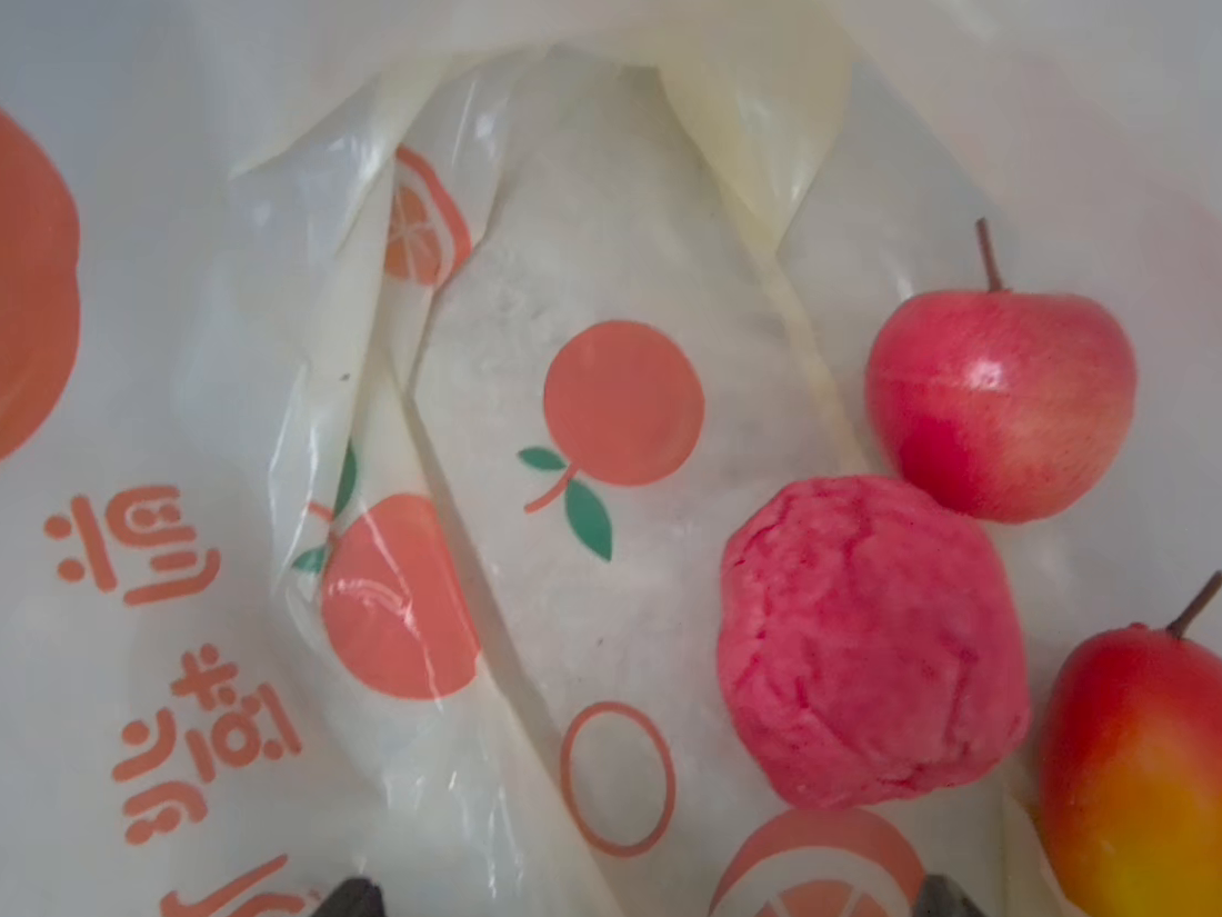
- For this image, determine the depth of the red-yellow oval fruit seen at (1168, 816). Measure in cm. Roughly is fine. Format: JSON
- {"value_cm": 18}
- how far apart the red-yellow oval fruit seen at (1168, 816) and the red round fruit seen at (1002, 406)
Measure in cm. Roughly is fine. Format: JSON
- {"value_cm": 10}
- Give your best guess for how wide the pink wrinkly fruit seen at (869, 644) is. Measure in cm. Roughly is fine. Format: JSON
- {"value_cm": 6}
